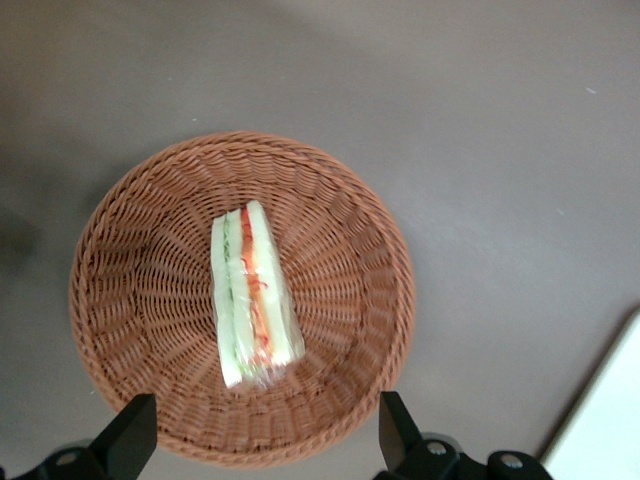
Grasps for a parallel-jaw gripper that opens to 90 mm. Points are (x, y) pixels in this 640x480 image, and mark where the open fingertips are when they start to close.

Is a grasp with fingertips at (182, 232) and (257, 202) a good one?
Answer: No

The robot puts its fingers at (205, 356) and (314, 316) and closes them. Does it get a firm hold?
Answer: Yes

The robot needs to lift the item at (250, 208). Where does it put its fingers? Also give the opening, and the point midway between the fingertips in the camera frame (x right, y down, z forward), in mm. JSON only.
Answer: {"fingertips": [[212, 341], [297, 301]], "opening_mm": 70, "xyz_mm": [-50, 57, 290]}

